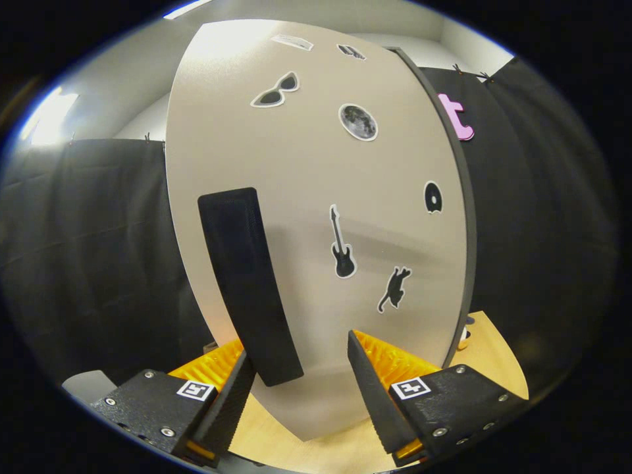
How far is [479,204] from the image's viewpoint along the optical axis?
0.69 metres

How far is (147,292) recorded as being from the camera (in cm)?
75.6

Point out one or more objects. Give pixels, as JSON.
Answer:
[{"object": "guitar", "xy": [339, 250]}, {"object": "shoe cabinet door", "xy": [311, 197]}, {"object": "moon", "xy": [358, 122]}, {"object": "cat", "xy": [395, 288]}, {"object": "long dark handle", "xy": [248, 282]}]

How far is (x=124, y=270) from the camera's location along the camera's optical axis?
687 millimetres

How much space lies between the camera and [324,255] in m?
0.14

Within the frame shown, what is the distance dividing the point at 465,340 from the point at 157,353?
1.35 metres

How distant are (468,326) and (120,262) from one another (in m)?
1.51

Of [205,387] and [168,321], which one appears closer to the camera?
[205,387]

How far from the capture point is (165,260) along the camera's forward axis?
0.87 m

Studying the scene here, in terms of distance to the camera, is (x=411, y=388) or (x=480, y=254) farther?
(x=480, y=254)

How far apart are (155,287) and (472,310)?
1.51m

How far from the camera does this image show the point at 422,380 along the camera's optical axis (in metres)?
0.06

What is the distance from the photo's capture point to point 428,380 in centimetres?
6.3

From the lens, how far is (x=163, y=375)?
0.06 meters

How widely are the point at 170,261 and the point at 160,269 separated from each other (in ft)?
0.24

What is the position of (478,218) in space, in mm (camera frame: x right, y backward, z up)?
(674, -707, 97)

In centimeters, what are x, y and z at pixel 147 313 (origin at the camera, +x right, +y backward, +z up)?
(-79.6, -73.3, -40.8)
